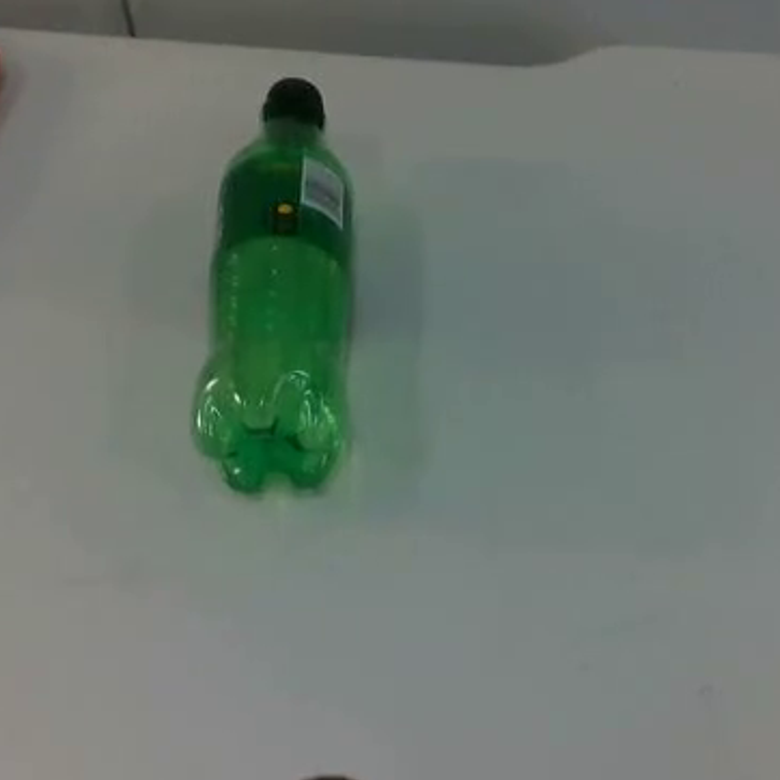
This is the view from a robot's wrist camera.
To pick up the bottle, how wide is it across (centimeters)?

I'd say 5.8 centimeters.

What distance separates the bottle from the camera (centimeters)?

50.3 centimeters from the camera.

